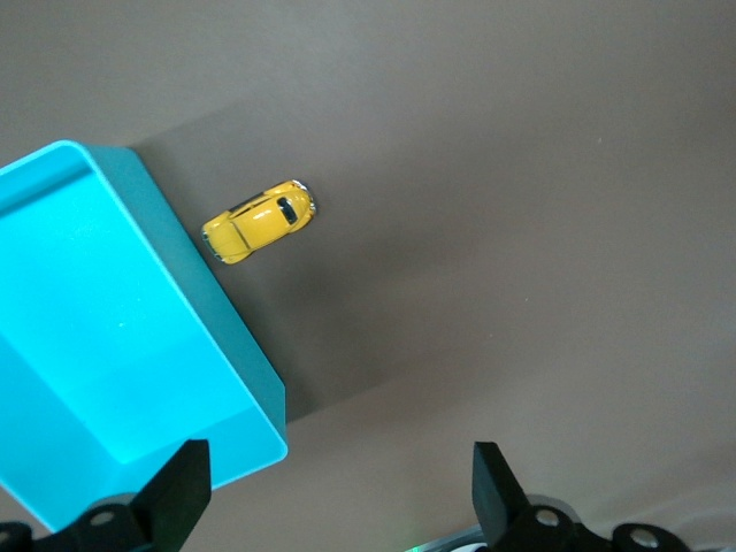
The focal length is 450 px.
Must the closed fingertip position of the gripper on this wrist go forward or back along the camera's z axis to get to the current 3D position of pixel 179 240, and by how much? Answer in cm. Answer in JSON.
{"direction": "forward", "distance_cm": 24.2}

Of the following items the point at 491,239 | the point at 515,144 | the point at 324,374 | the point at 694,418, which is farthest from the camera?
the point at 694,418

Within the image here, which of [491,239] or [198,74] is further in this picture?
[491,239]

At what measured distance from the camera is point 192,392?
1.635ft

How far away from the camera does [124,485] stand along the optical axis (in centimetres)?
48.9

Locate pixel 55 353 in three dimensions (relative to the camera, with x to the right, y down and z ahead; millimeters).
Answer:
(-331, 76, 463)

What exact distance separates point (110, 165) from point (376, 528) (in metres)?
0.544

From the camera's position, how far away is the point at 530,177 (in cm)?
45.1

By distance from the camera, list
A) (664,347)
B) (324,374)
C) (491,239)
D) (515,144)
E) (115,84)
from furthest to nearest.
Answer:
1. (664,347)
2. (324,374)
3. (491,239)
4. (515,144)
5. (115,84)

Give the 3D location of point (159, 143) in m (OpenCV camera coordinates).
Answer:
(-0.193, -0.125, 0.403)

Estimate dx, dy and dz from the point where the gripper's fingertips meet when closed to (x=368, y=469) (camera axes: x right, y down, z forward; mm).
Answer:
(6, 178, 401)

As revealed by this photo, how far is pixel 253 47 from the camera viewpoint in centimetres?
38.3

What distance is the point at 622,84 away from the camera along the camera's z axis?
1.401ft

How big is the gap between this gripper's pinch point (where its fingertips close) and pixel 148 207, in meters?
0.297

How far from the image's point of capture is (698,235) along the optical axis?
1.625ft

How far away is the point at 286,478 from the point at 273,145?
40.1cm

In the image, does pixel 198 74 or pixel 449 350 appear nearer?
pixel 198 74

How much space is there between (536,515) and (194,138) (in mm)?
406

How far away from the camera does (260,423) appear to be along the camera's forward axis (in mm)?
480

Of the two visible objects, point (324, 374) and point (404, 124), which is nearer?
point (404, 124)

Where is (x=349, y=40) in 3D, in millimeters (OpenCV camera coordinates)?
(-20, -211, 389)

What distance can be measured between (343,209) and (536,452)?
41.2cm

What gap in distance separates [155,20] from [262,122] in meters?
0.115

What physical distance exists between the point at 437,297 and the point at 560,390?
21.2 centimetres

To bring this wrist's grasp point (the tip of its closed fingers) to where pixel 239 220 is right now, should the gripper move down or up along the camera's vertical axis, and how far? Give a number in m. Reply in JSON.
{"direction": "up", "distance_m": 0.118}

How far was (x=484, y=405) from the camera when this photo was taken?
0.549 meters

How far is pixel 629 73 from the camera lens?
1.390ft
